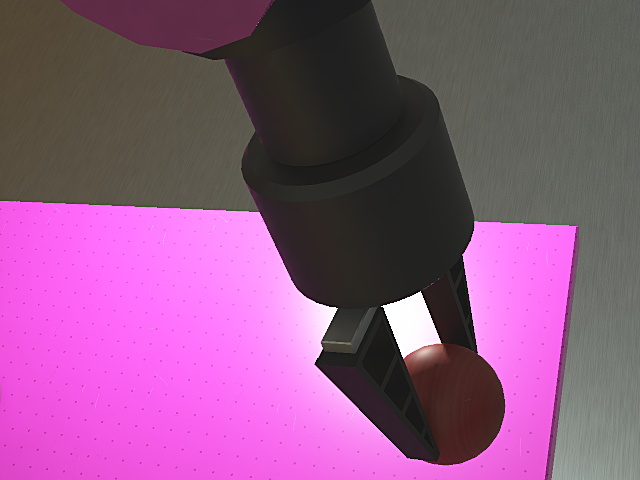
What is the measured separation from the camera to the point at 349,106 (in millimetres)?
373

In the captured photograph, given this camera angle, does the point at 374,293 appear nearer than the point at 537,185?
Yes

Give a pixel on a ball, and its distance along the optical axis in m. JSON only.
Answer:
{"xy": [457, 399], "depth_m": 0.475}

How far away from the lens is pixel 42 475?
2.934ft

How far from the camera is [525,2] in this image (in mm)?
2176

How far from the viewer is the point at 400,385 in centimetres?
45.1

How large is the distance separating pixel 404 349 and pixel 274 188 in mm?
523

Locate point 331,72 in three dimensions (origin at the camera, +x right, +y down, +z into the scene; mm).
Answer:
(4, -57, 364)

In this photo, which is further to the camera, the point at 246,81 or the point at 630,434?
the point at 630,434

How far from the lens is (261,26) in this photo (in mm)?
337

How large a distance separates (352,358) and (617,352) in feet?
4.24

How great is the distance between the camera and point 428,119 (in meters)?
0.39

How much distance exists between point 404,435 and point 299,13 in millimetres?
202

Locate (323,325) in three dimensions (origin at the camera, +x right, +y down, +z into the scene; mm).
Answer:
(3, 74, 929)

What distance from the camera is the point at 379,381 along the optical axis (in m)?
0.43

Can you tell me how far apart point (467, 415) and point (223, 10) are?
0.772ft

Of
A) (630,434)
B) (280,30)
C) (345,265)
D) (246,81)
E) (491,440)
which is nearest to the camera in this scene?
(280,30)

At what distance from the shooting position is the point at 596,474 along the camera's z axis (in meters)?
1.50
